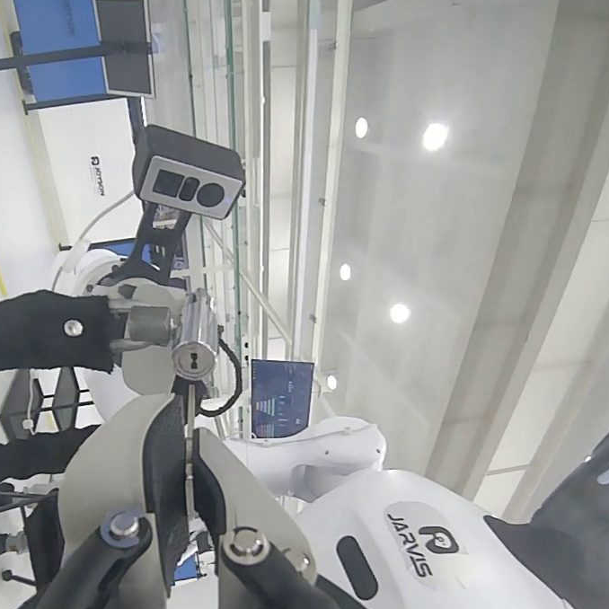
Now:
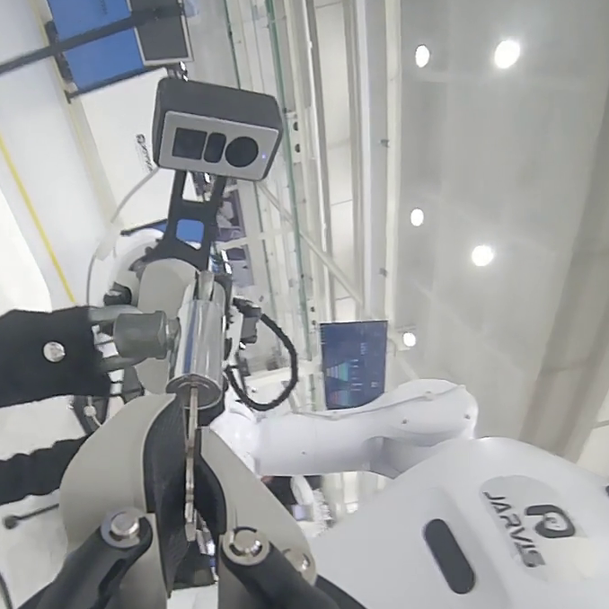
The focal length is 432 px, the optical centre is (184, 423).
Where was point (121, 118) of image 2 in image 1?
[78, 137]
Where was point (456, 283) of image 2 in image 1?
[376, 335]
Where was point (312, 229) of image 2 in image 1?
[251, 269]
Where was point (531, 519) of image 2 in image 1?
[423, 537]
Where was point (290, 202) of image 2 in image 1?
[233, 242]
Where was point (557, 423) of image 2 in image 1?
[455, 469]
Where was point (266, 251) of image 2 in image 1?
[207, 284]
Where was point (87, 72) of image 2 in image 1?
[49, 88]
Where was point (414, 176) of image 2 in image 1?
[345, 234]
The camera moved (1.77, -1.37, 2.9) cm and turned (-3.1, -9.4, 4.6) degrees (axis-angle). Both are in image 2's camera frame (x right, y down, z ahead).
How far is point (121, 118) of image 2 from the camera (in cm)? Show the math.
Match in image 1: (78, 137)
Lens distortion: too large to triangulate
Depth by eye: about 323.0 cm
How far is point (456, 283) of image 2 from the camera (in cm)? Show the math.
Match in image 1: (376, 335)
Lens distortion: too large to triangulate
Depth by eye: about 365.6 cm
